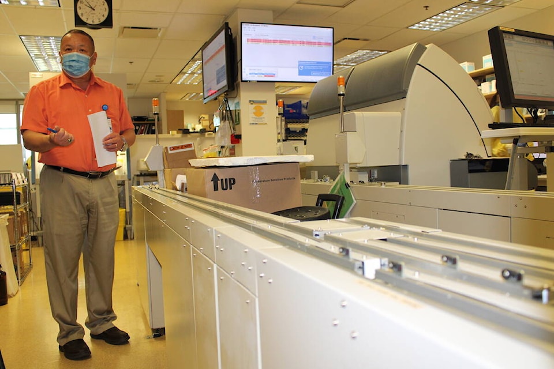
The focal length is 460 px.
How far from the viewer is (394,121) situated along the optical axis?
7.84 feet

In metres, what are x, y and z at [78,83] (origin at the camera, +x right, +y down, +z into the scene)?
(-0.98, -0.50, 2.27)

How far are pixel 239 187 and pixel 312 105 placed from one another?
156cm

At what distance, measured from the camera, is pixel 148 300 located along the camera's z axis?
2.49 m

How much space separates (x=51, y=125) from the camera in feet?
7.16

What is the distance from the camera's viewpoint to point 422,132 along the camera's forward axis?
2.42 m

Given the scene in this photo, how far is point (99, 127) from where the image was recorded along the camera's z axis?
87.7 inches

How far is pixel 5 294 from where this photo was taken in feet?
10.8

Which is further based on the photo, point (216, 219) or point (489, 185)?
point (489, 185)

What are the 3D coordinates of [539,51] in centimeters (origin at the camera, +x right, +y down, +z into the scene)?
(113, -57, 197)

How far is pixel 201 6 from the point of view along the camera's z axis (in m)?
4.68

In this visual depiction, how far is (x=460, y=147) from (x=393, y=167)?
399 millimetres

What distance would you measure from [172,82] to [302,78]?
4890 millimetres

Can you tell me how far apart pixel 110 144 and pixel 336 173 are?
1.42 m

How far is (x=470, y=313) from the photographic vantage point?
39 cm

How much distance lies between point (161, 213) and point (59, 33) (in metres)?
4.63

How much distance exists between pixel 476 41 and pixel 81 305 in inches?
226

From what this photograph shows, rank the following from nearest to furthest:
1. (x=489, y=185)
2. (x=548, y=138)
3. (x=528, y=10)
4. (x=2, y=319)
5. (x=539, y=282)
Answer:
(x=539, y=282), (x=548, y=138), (x=489, y=185), (x=2, y=319), (x=528, y=10)

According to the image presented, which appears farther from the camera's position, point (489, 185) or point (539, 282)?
point (489, 185)

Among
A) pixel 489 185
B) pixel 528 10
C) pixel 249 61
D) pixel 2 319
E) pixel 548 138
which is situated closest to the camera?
pixel 548 138

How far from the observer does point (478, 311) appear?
382mm

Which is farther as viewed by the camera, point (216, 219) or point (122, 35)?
point (122, 35)

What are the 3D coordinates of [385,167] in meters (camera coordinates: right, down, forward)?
(0.59, -0.09, 2.51)
